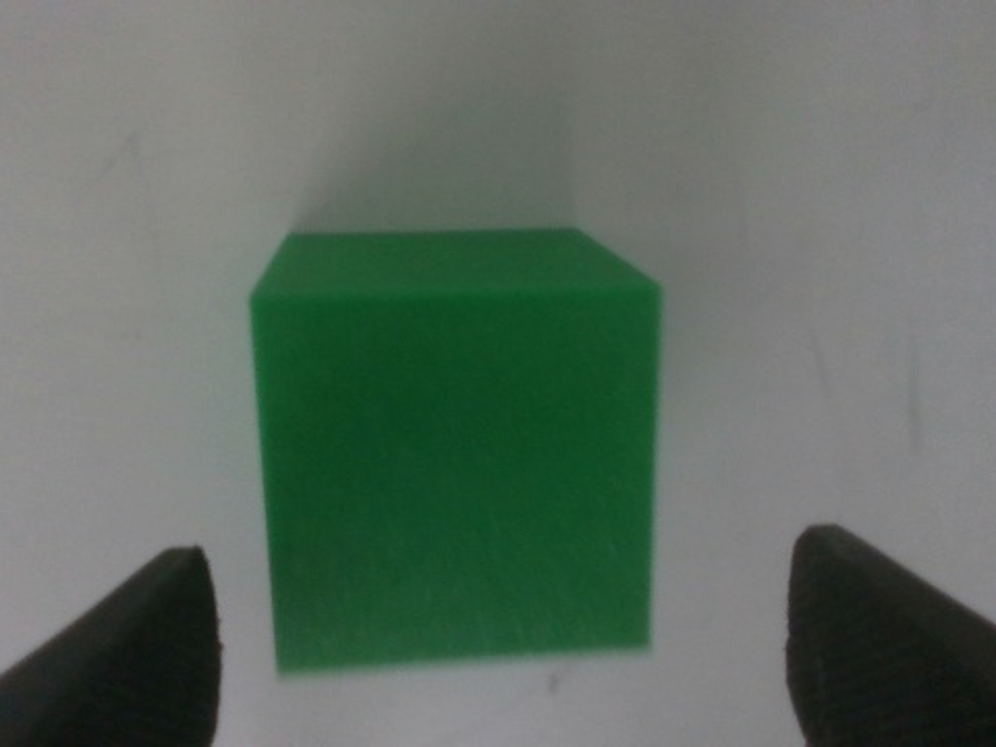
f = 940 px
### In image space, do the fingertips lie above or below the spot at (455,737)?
In the image, the fingertips are above the spot at (455,737).

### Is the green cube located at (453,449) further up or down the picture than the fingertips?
The green cube located at (453,449) is further up in the picture.

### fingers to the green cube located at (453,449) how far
It's 0.024 m.

